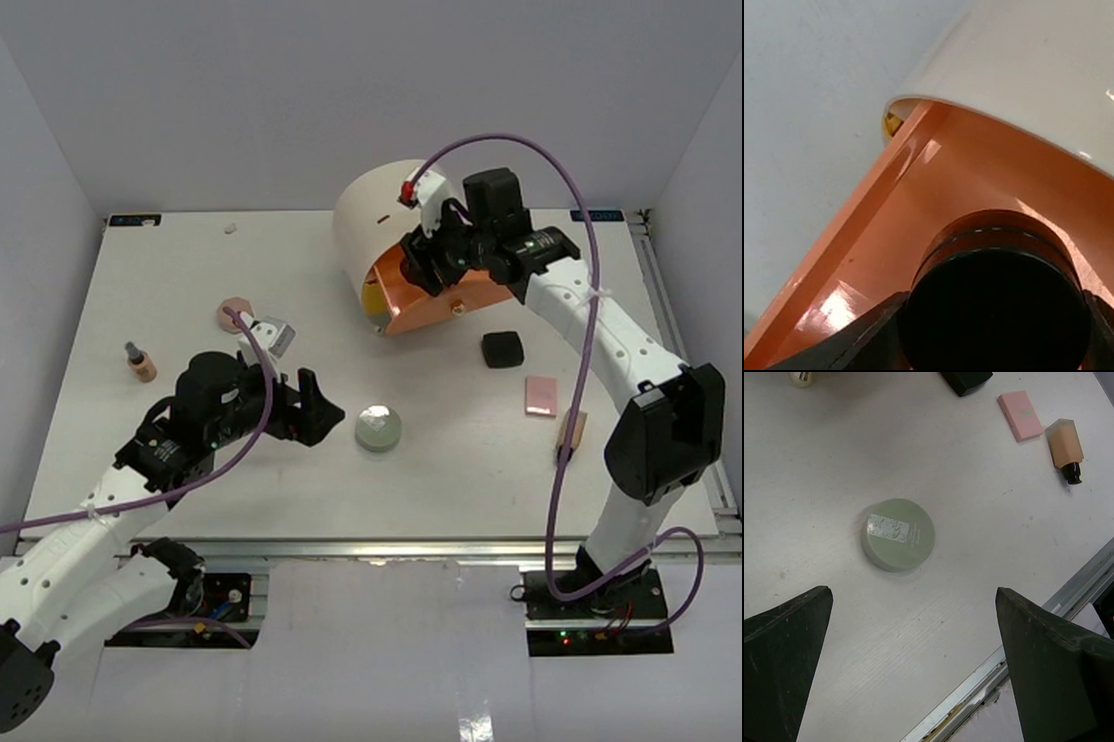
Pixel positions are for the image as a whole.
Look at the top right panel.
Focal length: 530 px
How far back from the lens is pixel (874, 32)? A rough figure will do. Write numbers in words.

Sixteen inches.

How far back from the lens is the black round jar at (992, 313)? A rough figure will do. Write numbers in words.

Five inches.

How far back from the lens is pixel (1108, 148)? A rough figure will do. Write numbers in words.

Five inches.

How far back from the lens is pixel (852, 143)? A rough figure will do. Write numbers in words.

Fifteen inches.

How far back from the lens is pixel (814, 271)? A rough figure will do. Write numbers in words.

Seven inches.

